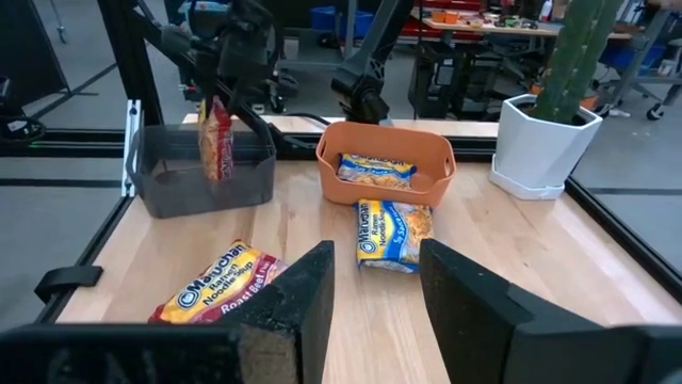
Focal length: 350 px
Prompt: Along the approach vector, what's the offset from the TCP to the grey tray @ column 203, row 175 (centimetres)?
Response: 34.4 centimetres

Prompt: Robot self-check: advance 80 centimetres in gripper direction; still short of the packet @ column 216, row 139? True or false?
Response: False

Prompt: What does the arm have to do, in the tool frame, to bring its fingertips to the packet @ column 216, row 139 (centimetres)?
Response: 17.9 centimetres to the left / 3.8 centimetres down / 35.9 centimetres forward

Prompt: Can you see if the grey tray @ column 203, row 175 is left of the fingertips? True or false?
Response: True

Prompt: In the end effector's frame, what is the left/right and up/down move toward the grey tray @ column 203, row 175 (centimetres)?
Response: 19.9 centimetres to the left / 8.4 centimetres down

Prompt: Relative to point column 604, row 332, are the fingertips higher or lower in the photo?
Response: Higher

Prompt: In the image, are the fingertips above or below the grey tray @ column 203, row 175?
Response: Below

